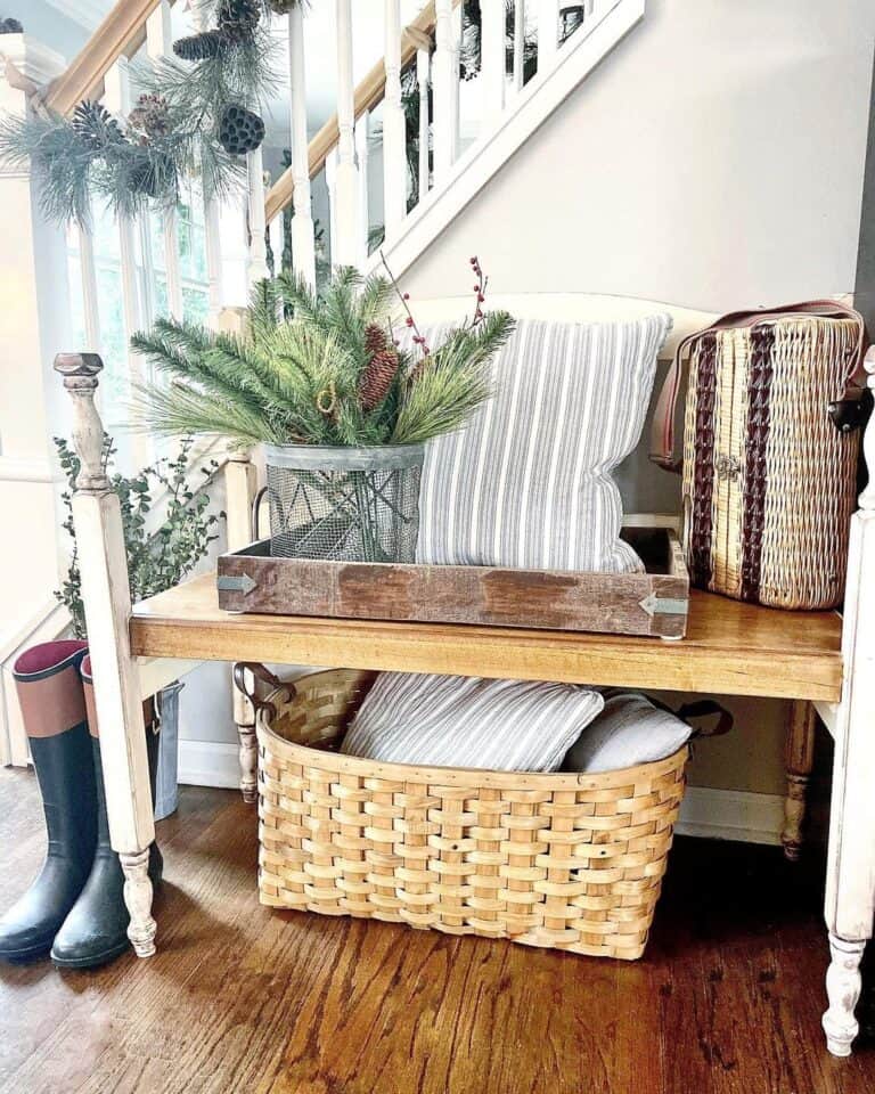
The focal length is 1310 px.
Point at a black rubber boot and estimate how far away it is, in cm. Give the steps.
Location: (104, 880)
Endpoints: (88, 661), (90, 966)
Size in pixels = sqrt((90 - 88)^2 + (966 - 661)^2) = 305 px
Physical size ≈ 39.7 cm
Depth = focal length * physical size / size in pixels = 1310 * 39.7 / 305 = 170.5 cm
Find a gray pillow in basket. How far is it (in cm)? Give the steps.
Location: (471, 723)
Endpoints: (352, 723), (600, 709)
Size in pixels = sqrt((600 - 352)^2 + (723 - 709)^2) = 248 px
Physical size ≈ 32.8 cm
Depth = focal length * physical size / size in pixels = 1310 * 32.8 / 248 = 173.3 cm
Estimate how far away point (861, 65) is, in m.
1.787
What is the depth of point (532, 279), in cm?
193.4
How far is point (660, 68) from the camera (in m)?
1.850
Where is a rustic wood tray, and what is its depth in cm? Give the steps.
Location: (467, 589)
Endpoints: (218, 582), (686, 596)
Size in pixels = sqrt((686 - 218)^2 + (596 - 582)^2) = 468 px
Physical size ≈ 55.4 cm
Depth = focal length * physical size / size in pixels = 1310 * 55.4 / 468 = 155.1 cm
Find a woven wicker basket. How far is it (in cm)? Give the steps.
Location: (456, 833)
Endpoints: (261, 792), (661, 878)
Size in pixels = sqrt((661 - 261)^2 + (878 - 792)^2) = 409 px
Physical size ≈ 52.0 cm
Depth = focal length * physical size / size in pixels = 1310 * 52.0 / 409 = 166.6 cm
